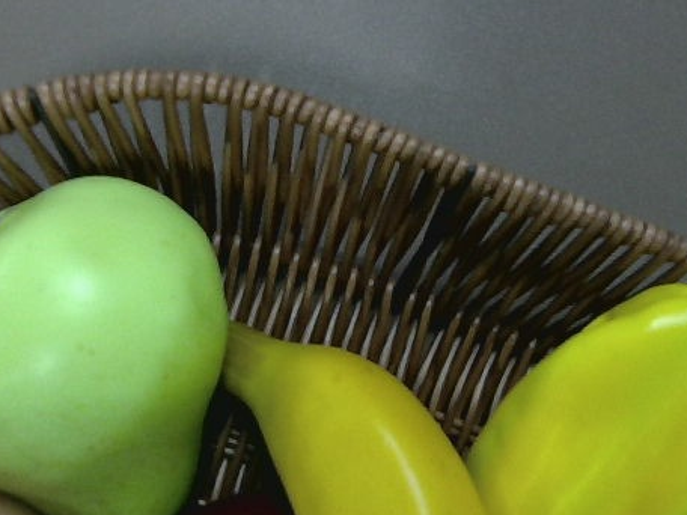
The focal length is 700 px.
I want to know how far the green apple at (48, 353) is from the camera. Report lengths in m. Close to 0.130 m.
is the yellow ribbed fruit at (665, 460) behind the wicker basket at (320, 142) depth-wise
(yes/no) no
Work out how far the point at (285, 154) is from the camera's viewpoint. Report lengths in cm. It's 17.2 cm away.
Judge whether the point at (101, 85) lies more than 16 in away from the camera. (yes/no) no
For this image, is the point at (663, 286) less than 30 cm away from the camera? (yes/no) yes
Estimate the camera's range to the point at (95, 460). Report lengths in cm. The depth is 14.0 cm.
